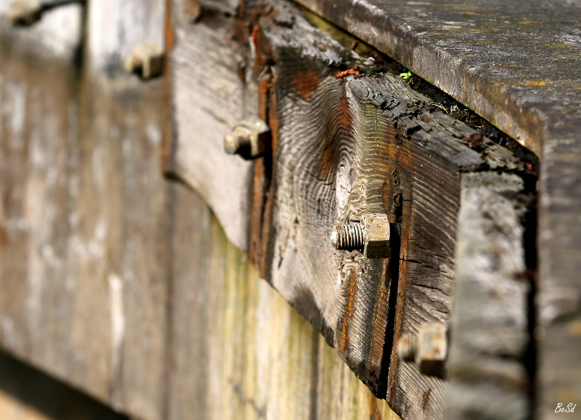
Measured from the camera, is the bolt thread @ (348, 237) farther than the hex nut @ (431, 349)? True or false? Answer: true
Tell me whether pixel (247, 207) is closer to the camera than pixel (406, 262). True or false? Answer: false
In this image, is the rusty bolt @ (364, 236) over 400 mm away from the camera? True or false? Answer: true
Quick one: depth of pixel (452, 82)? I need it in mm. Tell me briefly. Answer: Pixel (452, 82) sits 599 mm from the camera.
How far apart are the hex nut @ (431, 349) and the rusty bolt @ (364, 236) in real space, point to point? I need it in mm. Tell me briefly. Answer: Going straight from the hex nut @ (431, 349) to the rusty bolt @ (364, 236) covers 111 mm.
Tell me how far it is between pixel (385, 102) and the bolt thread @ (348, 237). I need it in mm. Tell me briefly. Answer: Measured in 3D, the distance from pixel (385, 102) to the bolt thread @ (348, 237) is 85 mm.
